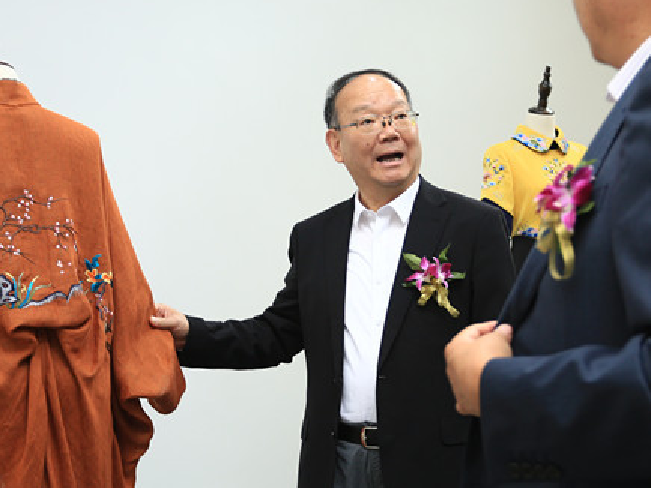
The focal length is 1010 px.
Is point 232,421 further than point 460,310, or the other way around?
point 232,421

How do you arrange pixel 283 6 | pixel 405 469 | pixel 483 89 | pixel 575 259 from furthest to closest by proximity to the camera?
pixel 483 89
pixel 283 6
pixel 405 469
pixel 575 259

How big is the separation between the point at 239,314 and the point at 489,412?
129 inches

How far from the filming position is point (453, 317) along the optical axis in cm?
232

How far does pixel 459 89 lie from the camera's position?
5.31 metres

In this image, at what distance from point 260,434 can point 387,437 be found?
221cm

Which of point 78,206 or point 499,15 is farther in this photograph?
point 499,15

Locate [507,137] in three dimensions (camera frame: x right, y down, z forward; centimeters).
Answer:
(101, -59, 560)

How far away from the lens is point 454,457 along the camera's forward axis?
7.32ft

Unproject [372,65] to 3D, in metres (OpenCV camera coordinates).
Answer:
(0.22, -0.85, 4.81)

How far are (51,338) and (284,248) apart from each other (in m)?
2.35

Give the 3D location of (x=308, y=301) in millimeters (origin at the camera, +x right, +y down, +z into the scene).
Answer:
(-40, 141, 2494)

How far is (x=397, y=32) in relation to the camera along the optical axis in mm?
4931

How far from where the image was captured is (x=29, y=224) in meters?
2.14

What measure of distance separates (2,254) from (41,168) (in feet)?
0.67

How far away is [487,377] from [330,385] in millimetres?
1338

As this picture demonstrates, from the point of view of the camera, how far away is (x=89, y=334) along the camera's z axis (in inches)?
85.8

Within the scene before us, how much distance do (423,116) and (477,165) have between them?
0.48 metres

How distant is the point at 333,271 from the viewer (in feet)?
8.09

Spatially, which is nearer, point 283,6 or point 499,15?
point 283,6

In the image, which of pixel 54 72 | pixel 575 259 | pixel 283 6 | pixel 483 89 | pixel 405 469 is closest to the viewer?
pixel 575 259

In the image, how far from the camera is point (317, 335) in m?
2.45

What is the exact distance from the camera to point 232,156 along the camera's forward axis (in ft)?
14.0
